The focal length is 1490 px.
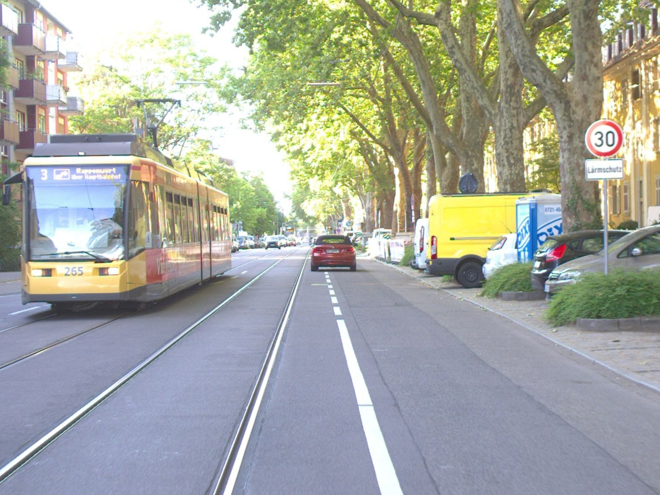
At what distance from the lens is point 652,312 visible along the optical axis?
22119mm

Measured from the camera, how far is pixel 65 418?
487 inches

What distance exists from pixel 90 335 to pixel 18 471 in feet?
42.4

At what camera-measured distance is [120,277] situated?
89.1 ft

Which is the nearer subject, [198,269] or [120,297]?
[120,297]

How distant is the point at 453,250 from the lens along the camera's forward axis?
39.8 metres

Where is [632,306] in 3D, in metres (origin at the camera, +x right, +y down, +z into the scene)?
(4.48, 0.87, 22.07)

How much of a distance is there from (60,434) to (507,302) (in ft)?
66.3

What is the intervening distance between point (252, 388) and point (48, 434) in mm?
3351

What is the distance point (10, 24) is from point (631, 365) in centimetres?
5949

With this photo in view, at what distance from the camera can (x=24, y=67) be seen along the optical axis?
69662mm

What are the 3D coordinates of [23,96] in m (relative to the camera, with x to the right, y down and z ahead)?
(-16.28, -7.97, 79.43)

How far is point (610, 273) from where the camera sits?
2413cm

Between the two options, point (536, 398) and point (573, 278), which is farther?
point (573, 278)

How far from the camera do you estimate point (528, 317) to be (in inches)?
1038

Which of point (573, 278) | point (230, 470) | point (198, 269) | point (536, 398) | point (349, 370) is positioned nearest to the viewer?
point (230, 470)

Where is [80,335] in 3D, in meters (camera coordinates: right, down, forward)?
(-3.74, 1.31, 22.44)

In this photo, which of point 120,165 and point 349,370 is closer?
point 349,370

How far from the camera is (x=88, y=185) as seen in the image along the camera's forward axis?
27824 millimetres

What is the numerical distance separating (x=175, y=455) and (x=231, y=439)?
0.81 meters

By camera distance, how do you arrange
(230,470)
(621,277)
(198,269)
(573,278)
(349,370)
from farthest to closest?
(198,269) → (573,278) → (621,277) → (349,370) → (230,470)

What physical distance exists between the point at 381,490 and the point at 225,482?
104 centimetres

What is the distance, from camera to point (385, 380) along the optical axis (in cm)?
1521
